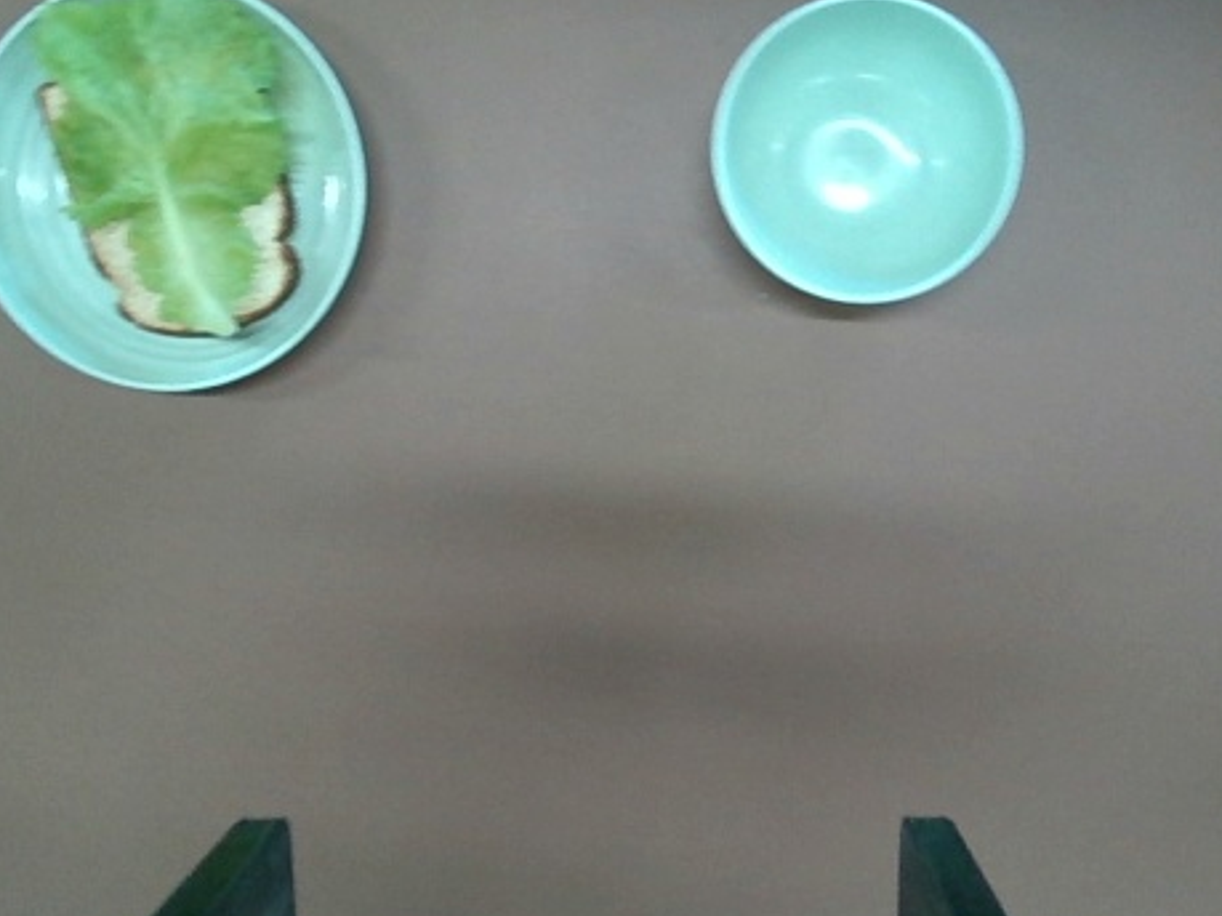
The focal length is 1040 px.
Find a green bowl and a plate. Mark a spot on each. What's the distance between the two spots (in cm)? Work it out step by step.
Green bowl: pixel (863, 153), depth ≈ 49.3 cm
Plate: pixel (35, 267), depth ≈ 51.2 cm
Difference in the image plane ≈ 41.3 cm
Depth difference = 51.2 - 49.3 = 1.9 cm
Straight-line distance = sqrt(difference in the image plane^2 + depth difference^2) = sqrt(41.3^2 + 1.9^2) = 41.3 cm
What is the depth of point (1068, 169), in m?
0.503
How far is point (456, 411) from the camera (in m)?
0.527
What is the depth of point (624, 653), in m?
0.538
